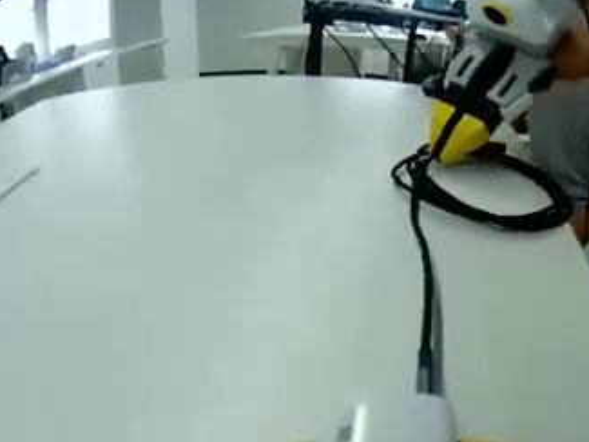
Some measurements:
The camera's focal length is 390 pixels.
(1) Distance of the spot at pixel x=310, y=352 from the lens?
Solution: 16.2 cm.
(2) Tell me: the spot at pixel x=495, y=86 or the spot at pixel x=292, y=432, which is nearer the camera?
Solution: The spot at pixel x=292, y=432.
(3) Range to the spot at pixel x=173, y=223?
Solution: 26.3 cm.
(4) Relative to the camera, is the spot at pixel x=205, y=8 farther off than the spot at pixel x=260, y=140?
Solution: Yep.
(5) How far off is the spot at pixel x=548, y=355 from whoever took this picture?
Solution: 14.3 cm.
